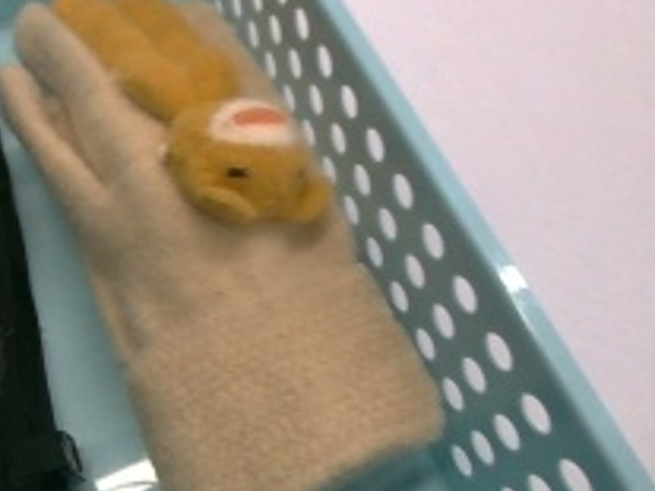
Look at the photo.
Which has the lower depth value, the cuff at x=289, y=400 or point x=520, y=156? Use a full sentence.
Answer:
Comparing the cuff at x=289, y=400 with point x=520, y=156, the nearer to the camera is the cuff at x=289, y=400.
how far the cuff at x=289, y=400 from the pale blue perforated plastic basket at x=504, y=403
Use a full sentence.
Answer:
The segment joining the cuff at x=289, y=400 and the pale blue perforated plastic basket at x=504, y=403 has a length of 2.0 in.
Estimate the camera's range to the pale blue perforated plastic basket at x=504, y=403. Use a full sentence.
Answer:
The camera's distance to the pale blue perforated plastic basket at x=504, y=403 comes out to 6.2 in.
depth from camera for point x=74, y=74
Use a full sentence.
Answer:
Point x=74, y=74 has a depth from the camera of 8.3 in.
